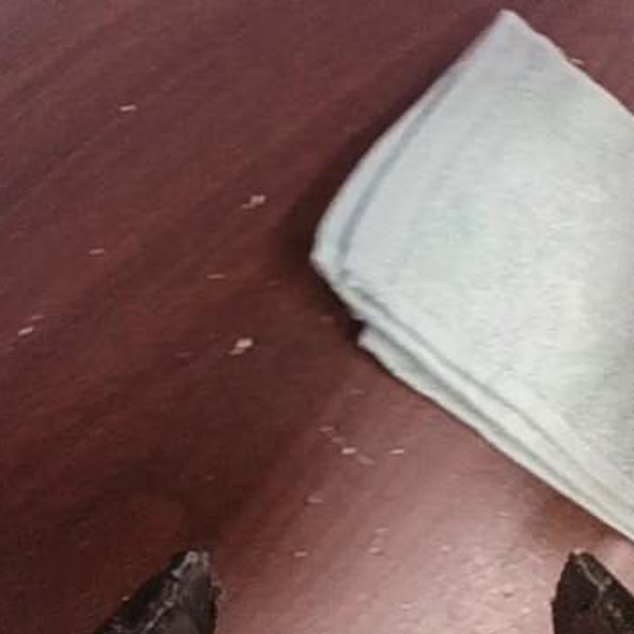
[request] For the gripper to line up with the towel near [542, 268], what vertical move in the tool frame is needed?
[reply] Aligning the fingers with the towel near [542, 268], as seen in the wrist camera, takes a vertical move of 0.4 inches up.
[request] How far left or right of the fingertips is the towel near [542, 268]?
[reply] The left/right displacement of the towel near [542, 268] relative to the tool tip is 2.1 inches to the right.
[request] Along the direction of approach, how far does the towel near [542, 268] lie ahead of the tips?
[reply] Along the tool axis, the towel near [542, 268] sits beyond the tool tip by 4.5 inches.
